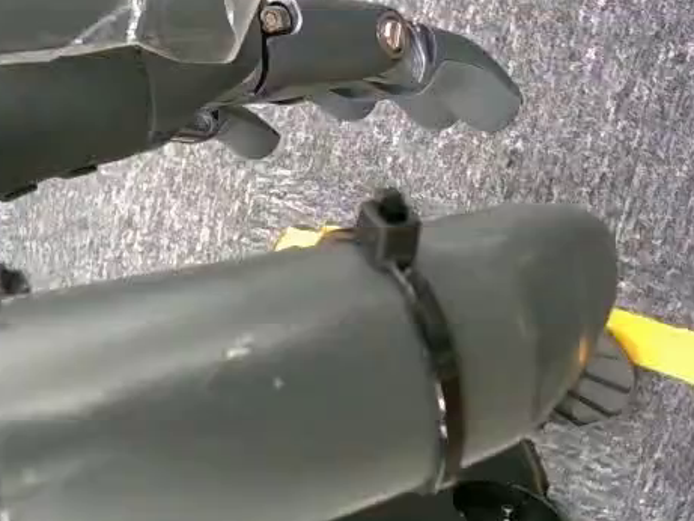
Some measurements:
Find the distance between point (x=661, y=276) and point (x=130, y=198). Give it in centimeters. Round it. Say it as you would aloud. Sixty-six centimetres.
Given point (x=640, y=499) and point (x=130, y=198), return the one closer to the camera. Point (x=640, y=499).
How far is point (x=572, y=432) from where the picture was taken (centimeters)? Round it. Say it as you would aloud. Fifty-nine centimetres.
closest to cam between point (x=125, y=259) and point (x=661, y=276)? Point (x=661, y=276).
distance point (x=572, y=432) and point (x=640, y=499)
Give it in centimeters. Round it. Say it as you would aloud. Eight centimetres.
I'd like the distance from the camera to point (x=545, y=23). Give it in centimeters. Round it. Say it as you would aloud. Fifty-eight centimetres.
